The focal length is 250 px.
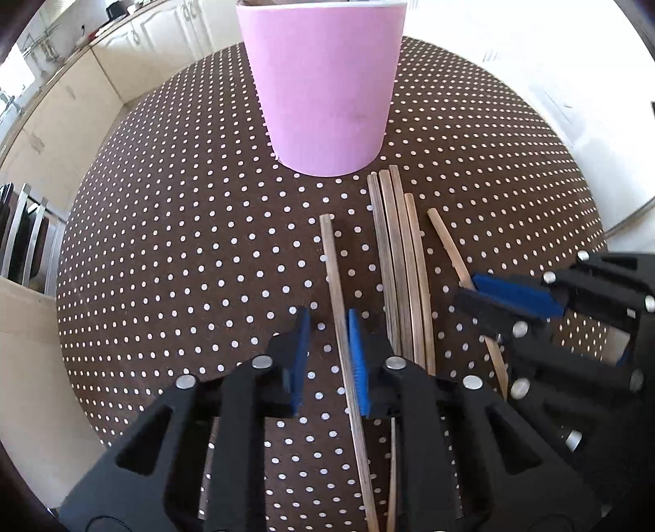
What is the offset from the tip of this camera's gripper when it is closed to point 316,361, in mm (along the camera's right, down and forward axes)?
(-6, 21, -8)

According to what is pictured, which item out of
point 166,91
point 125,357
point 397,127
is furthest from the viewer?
point 166,91

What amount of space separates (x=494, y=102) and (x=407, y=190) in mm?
189

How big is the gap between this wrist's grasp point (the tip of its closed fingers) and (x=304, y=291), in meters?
0.020

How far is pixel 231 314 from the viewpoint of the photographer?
0.428 feet

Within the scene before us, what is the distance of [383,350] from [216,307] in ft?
0.313

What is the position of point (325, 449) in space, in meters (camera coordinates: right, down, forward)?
(-0.002, 0.103, 0.105)

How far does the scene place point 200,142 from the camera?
177 millimetres

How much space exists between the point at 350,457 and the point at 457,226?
15.2cm

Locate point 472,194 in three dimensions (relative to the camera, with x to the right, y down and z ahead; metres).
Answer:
(0.101, -0.041, 0.157)

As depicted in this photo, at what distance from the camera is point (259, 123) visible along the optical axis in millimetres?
182

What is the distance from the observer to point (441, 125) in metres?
0.181

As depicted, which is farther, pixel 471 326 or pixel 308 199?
pixel 308 199

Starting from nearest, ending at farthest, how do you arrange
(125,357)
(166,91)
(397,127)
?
(125,357) → (397,127) → (166,91)

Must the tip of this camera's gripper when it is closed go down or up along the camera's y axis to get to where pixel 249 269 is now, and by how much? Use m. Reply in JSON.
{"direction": "up", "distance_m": 0.026}

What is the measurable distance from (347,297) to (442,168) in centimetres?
11.5

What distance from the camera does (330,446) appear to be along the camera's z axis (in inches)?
4.15

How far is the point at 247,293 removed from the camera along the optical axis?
13.5 cm

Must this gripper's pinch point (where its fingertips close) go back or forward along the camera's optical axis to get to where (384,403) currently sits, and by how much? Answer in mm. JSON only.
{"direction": "back", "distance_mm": 67}

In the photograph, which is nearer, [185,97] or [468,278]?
[468,278]

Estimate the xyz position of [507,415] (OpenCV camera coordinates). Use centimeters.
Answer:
(4.9, 4.5, 4.6)

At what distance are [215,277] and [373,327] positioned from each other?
94 mm

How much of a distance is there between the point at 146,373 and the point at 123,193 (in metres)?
0.150

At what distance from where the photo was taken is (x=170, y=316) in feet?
0.424

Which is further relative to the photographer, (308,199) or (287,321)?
(308,199)

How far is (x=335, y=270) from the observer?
135mm

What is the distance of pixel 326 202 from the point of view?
0.508 ft
